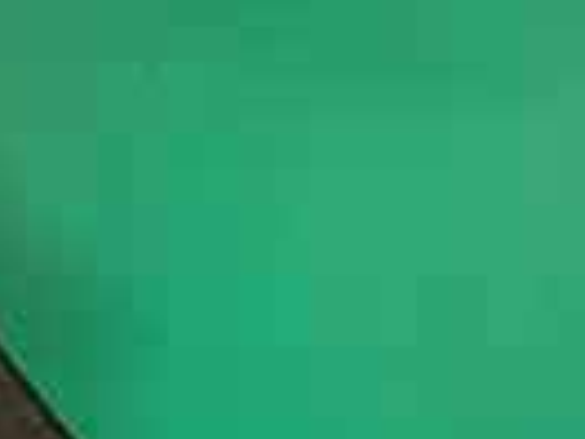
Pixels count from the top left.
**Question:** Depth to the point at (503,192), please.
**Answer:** It's roughly 31.7 centimeters from the lens.

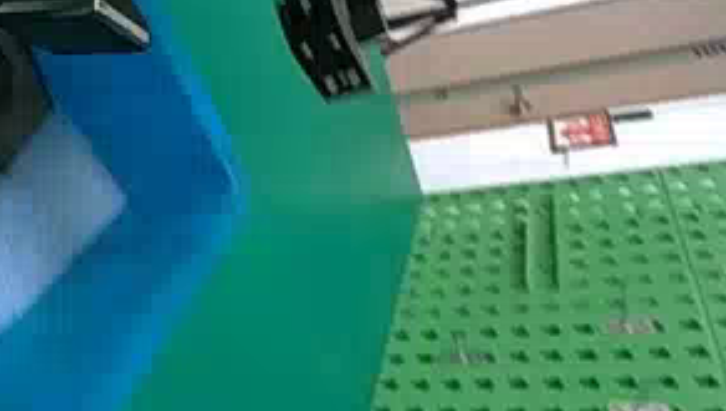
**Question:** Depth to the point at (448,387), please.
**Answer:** It's roughly 79.1 centimeters from the lens.

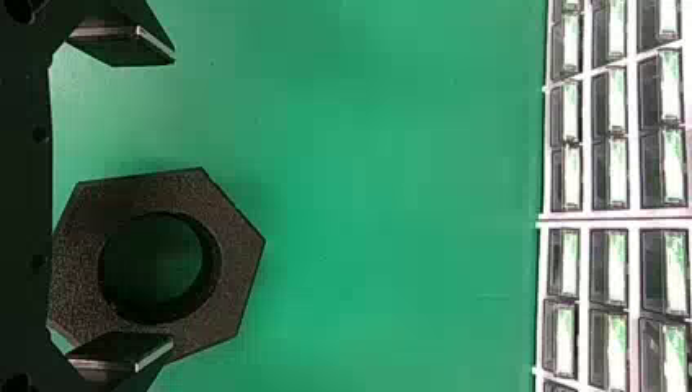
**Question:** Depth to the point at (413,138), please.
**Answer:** It's roughly 32.6 centimeters from the lens.

